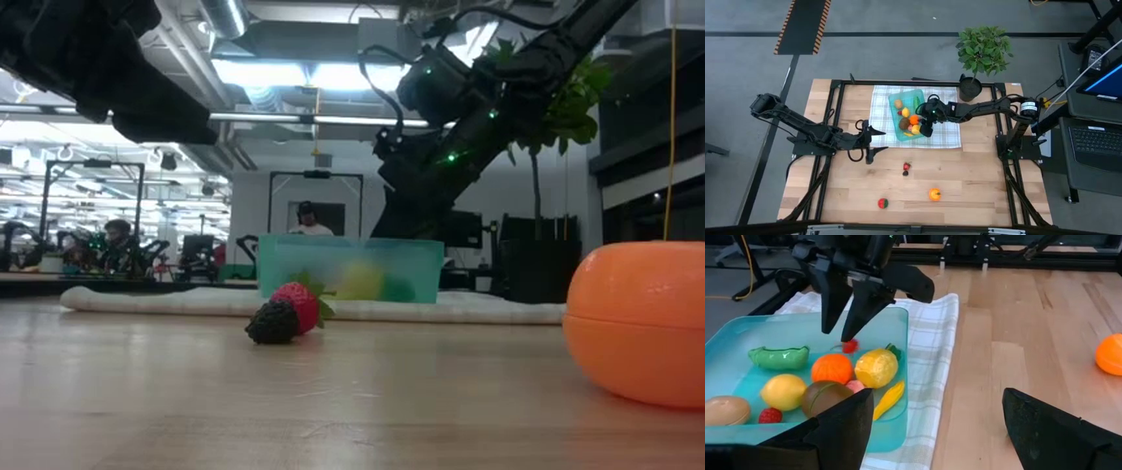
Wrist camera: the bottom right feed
- Is the spot at pixel 793,294 or the spot at pixel 748,317 the nearer one? Use a full sentence.
- Looking at the spot at pixel 793,294 and the spot at pixel 748,317, the camera sits closer to the spot at pixel 748,317.
- I need the actual distance from the spot at pixel 857,375 to the spot at pixel 1012,250, not the on-screen one. No need to be exact. Use a full sentence.
- Between the spot at pixel 857,375 and the spot at pixel 1012,250, the distance is 54 centimetres.
- Find the depth of the spot at pixel 857,375. No need to be exact. Use a full sentence.
- Measured from the camera, the spot at pixel 857,375 is 29 centimetres away.
- Which is closer to the camera if you compare the spot at pixel 1012,250 and the spot at pixel 745,378? Use a full sentence.
- The nearer to the camera, of the spot at pixel 1012,250 and the spot at pixel 745,378, is the spot at pixel 745,378.
- What is the true 3D distance from the spot at pixel 1068,271 to the spot at pixel 804,291? No need to be exact. Use a full sentence.
- Between the spot at pixel 1068,271 and the spot at pixel 804,291, the distance is 62 centimetres.
- How far is the spot at pixel 804,291 from where the picture was taken? No need to be exact. Answer in a sentence.
- The distance between the camera and the spot at pixel 804,291 comes out to 56 centimetres.
- Depth reading at the spot at pixel 1068,271? No need to be exact. Use a full sentence.
- The spot at pixel 1068,271 is at a depth of 56 centimetres.
- Work out how far the spot at pixel 745,378 is from the spot at pixel 793,294. No need to be exact. Use a full sentence.
- Going straight from the spot at pixel 745,378 to the spot at pixel 793,294 covers 26 centimetres.
